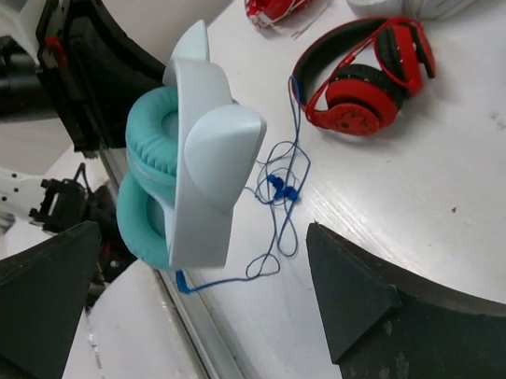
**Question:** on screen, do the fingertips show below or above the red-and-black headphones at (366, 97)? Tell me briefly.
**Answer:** In the image, the fingertips are below the red-and-black headphones at (366, 97).

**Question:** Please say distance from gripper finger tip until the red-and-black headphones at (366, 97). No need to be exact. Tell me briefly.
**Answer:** The red-and-black headphones at (366, 97) is located 13 in from the end effector's fingertips.

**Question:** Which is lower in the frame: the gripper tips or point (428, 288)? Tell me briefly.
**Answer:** Point (428, 288) is lower in the frame.

